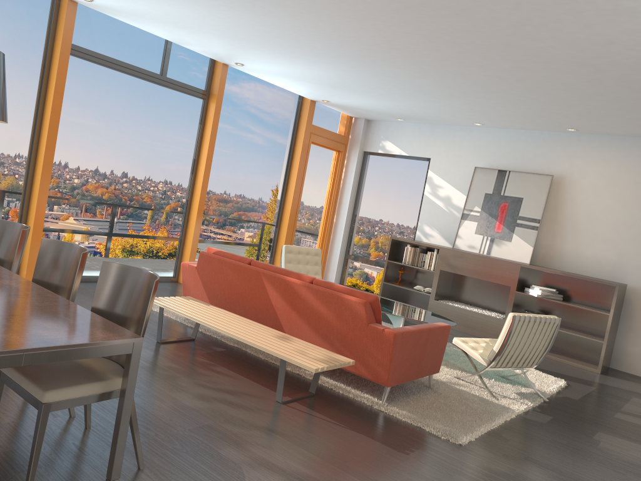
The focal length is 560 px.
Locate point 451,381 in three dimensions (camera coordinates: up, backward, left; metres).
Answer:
(-1.39, -5.30, -1.25)

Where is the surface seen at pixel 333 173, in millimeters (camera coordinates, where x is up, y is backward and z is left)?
(1151, -10229, -248)

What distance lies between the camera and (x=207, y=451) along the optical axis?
3.12 metres

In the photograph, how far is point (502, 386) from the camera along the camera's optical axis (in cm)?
546

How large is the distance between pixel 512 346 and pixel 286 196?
17.0 feet

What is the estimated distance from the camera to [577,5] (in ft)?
12.6

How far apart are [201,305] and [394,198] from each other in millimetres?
5511

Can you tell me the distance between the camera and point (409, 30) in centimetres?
497

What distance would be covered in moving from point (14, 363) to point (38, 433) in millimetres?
408

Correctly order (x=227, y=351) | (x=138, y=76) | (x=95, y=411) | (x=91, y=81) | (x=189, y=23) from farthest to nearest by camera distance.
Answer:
(x=138, y=76), (x=91, y=81), (x=189, y=23), (x=227, y=351), (x=95, y=411)

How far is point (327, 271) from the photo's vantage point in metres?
10.4

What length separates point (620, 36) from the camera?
4.22 meters

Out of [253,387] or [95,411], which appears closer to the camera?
[95,411]

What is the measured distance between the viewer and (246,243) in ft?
29.4

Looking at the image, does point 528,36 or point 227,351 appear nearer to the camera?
point 528,36

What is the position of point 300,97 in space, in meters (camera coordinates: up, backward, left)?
(2.32, -9.30, 0.33)

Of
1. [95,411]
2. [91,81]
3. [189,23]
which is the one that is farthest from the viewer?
[91,81]

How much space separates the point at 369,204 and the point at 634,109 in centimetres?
485

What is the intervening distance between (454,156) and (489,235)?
1550mm

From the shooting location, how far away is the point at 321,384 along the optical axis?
464 cm

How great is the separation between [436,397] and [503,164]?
498 centimetres

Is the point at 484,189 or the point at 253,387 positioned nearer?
the point at 253,387

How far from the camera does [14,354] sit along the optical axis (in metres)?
2.16
